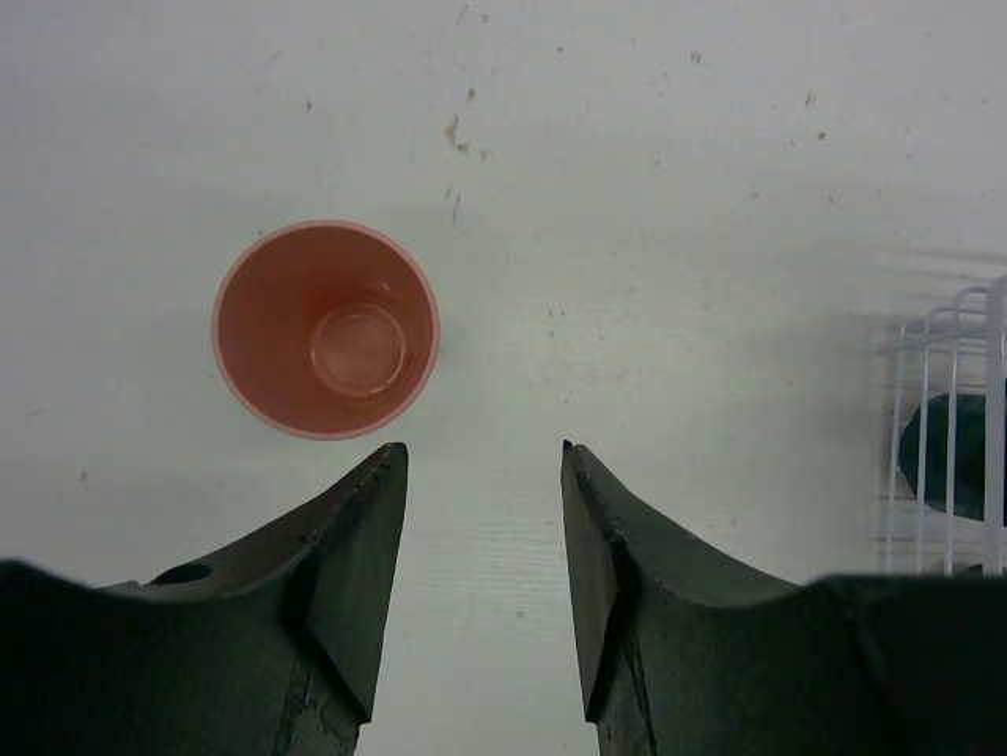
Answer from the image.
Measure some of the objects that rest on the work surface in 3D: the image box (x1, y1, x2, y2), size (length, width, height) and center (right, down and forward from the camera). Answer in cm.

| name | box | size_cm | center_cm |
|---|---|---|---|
| orange plastic cup | [212, 220, 439, 439] | [8.7, 8.3, 15.4] | [-7.9, -1.7, 31.9] |

